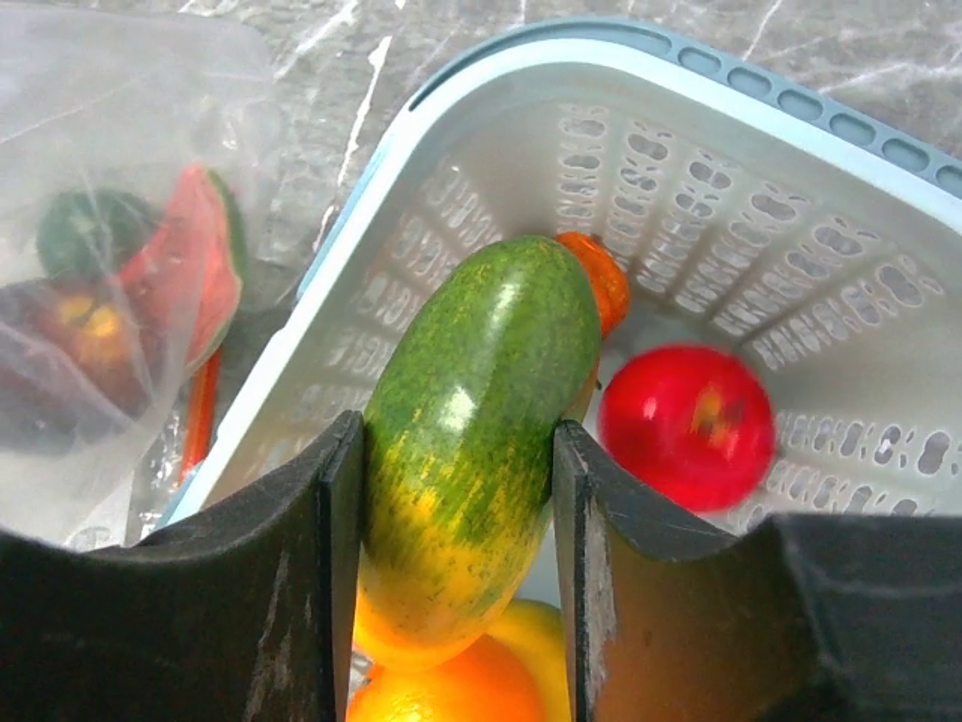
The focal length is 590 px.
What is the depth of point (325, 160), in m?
0.367
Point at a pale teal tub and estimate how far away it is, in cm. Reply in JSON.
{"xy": [842, 143], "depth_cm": 15.4}
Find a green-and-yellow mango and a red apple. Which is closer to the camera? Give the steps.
Green-and-yellow mango: pixel (469, 436), depth ≈ 12.9 cm
Red apple: pixel (689, 424), depth ≈ 25.0 cm
Compare the depths: 12.9 < 25.0
Closer: green-and-yellow mango
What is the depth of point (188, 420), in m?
0.361
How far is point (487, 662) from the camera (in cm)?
21.6
